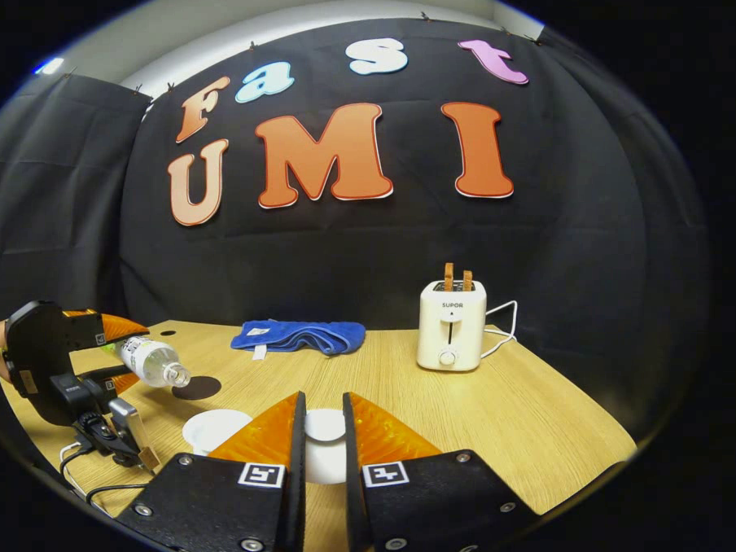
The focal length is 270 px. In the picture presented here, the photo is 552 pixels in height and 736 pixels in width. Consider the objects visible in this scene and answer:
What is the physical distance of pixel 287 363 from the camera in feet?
1.605

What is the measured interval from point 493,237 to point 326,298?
1.486 ft

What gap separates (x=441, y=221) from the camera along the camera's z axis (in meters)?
0.570

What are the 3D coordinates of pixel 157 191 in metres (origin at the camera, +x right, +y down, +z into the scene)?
(-0.774, -0.378, 0.692)

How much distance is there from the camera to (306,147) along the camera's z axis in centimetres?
58.9

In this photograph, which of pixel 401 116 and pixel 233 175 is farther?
pixel 233 175

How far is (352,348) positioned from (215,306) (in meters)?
0.480

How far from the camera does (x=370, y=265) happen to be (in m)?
0.629

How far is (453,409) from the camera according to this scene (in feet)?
0.999

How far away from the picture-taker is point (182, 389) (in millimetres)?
327

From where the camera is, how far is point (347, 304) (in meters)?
0.663

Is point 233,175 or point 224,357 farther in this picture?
point 233,175

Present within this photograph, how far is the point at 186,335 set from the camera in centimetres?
61.5

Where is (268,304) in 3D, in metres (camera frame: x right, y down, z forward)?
(-0.280, 0.094, 0.691)

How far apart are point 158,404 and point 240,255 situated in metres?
0.514

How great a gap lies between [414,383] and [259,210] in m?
0.606

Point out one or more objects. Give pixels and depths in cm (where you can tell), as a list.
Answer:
- white ceramic teacup (214, 428)
- dark round coaster (196, 387): 34.4 cm
- white round lid (325, 436)
- bottle (151, 361)

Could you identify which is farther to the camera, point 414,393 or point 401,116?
point 401,116
